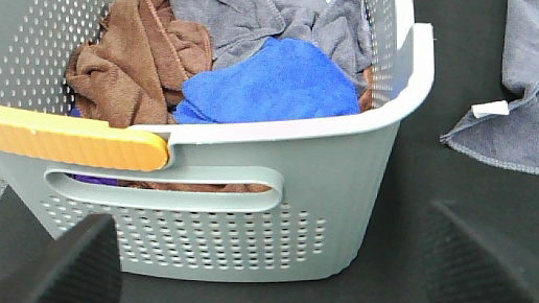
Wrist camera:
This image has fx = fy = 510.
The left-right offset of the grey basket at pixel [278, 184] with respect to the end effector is 0.008 m right.
